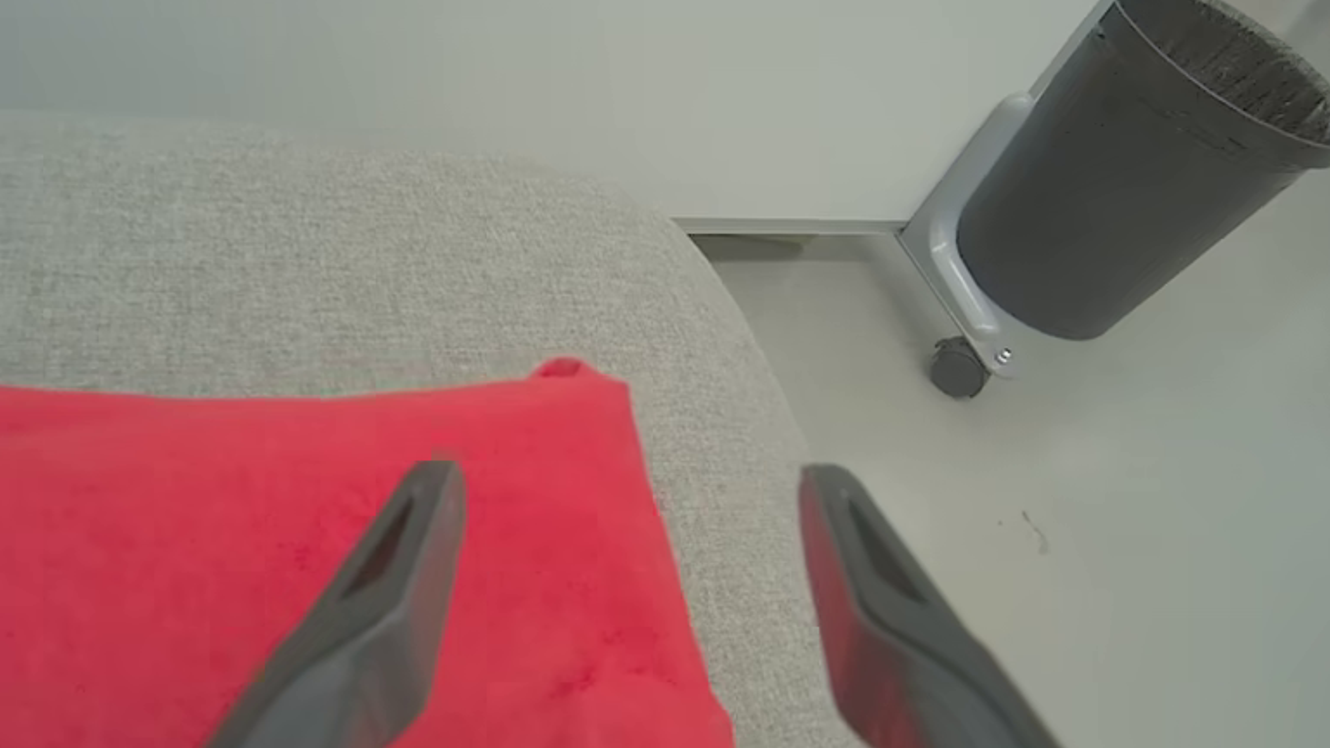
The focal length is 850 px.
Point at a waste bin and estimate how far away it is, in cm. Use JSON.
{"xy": [1135, 175], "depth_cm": 81.5}
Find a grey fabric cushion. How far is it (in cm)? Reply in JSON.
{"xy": [11, 246], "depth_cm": 22.1}
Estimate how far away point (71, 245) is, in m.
0.228
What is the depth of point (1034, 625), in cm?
75.2
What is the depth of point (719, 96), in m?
0.676
